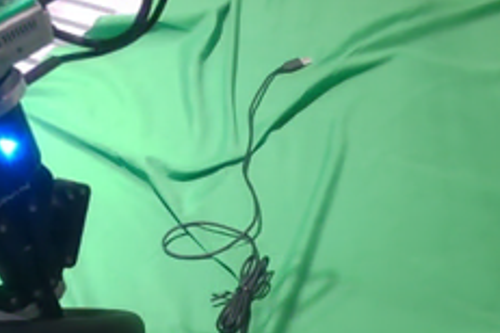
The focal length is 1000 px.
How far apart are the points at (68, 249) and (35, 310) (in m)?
0.046
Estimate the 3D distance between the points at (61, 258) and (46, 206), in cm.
4.0
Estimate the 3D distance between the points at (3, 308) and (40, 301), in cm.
3.1
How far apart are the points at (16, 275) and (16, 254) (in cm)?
1.4
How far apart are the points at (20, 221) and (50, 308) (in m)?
0.073
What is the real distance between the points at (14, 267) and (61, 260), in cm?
4.6
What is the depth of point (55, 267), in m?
0.672
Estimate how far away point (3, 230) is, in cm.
62.3
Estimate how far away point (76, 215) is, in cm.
67.5
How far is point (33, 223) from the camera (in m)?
0.642
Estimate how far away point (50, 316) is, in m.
0.694
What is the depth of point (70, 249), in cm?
67.8
